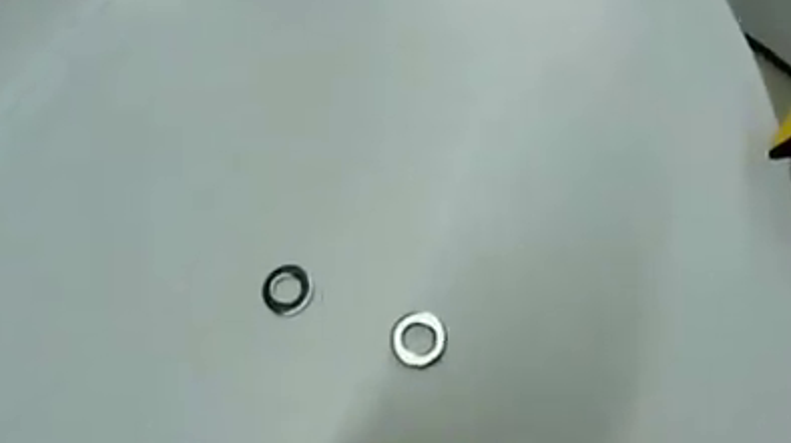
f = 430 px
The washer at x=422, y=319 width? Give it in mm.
18 millimetres
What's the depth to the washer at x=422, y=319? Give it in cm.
14.9 centimetres
